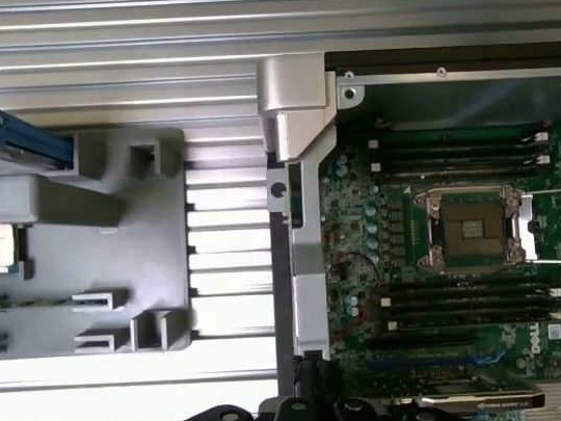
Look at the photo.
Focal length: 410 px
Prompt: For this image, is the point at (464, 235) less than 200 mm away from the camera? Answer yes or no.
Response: no

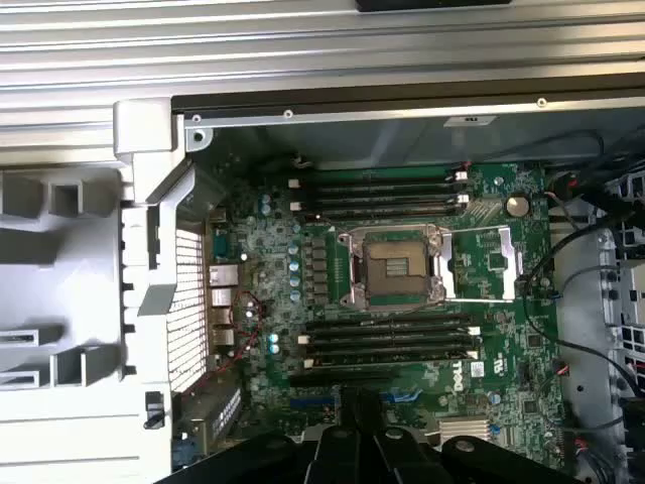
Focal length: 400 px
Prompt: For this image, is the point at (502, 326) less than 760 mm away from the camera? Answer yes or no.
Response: yes

